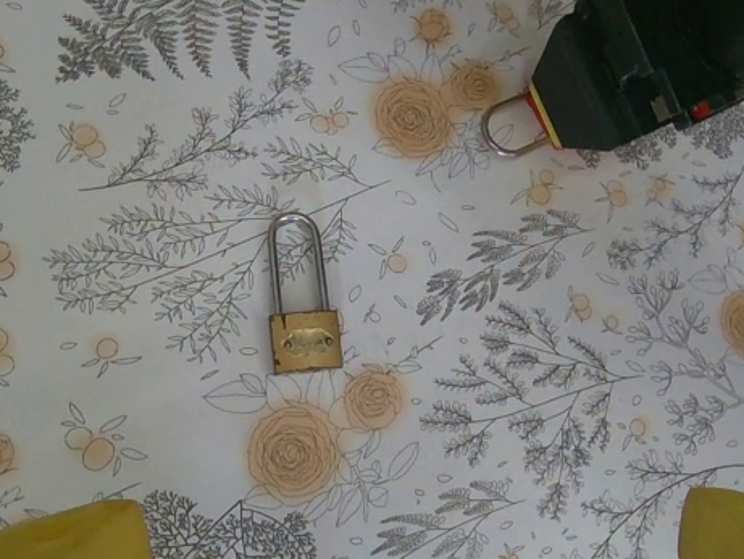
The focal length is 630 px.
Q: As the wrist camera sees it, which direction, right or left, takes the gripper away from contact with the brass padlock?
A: Right.
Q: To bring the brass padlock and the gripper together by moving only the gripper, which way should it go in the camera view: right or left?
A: Left.
